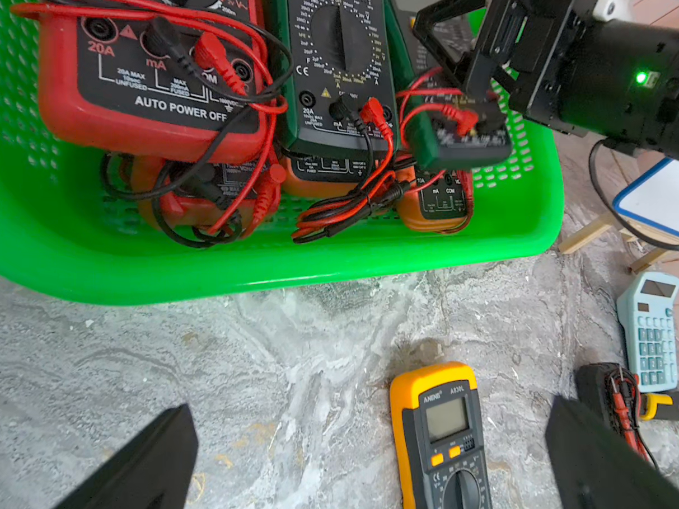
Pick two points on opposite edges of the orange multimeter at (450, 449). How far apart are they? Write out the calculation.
Physical size ≈ 6.7 cm
Edge pixels: (397, 456), (483, 446)
Apparent size = √((483 − 397)² + (456 − 446)²) = 87 px
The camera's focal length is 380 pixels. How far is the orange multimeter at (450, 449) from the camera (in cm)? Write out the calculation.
Distance = focal length × physical size / apparent size = 380 × 6.7 / 87 = 29.3 cm
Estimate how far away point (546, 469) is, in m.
0.36
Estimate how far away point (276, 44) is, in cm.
19.1
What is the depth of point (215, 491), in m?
0.21
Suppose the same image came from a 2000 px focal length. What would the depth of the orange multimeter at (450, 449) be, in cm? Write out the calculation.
Distance = focal length × physical size / apparent size = 2000 × 6.7 / 87 = 154.0 cm
